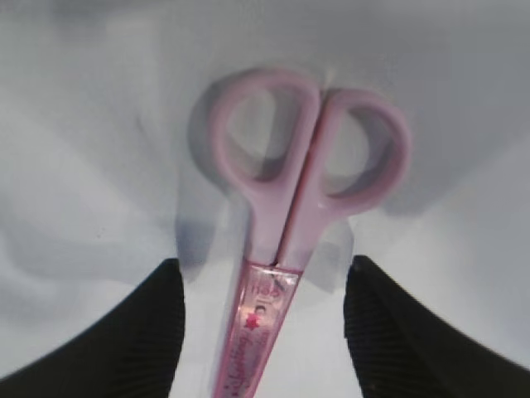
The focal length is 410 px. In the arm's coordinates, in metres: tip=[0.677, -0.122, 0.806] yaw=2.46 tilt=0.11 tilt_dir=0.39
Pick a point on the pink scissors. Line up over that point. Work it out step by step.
Pink scissors: at (294, 207)
Spot straight below the gripper: (262, 269)
Offset right in the image ≈ 0.008 m
Offset up in the image ≈ 0.022 m
Image right, in the arm's axes = (cos(yaw), sin(yaw)) = (cos(2.46), sin(2.46)) = (-0.777, 0.630)
Image up, in the arm's axes = (-sin(yaw), cos(yaw)) = (-0.630, -0.777)
Move = offset right · image right + offset up · image up = 0.008 · (-0.777, 0.630) + 0.022 · (-0.630, -0.777) = (-0.020, -0.012) m
Target = tip + move = (0.677, -0.122) + (-0.020, -0.012) = (0.657, -0.134) m
Length of the move = √((-0.020)² + (-0.012)²) = 0.023 m
Lined up to begin with (within 0.02 m)? 0.023 ≥ 0.02, so no
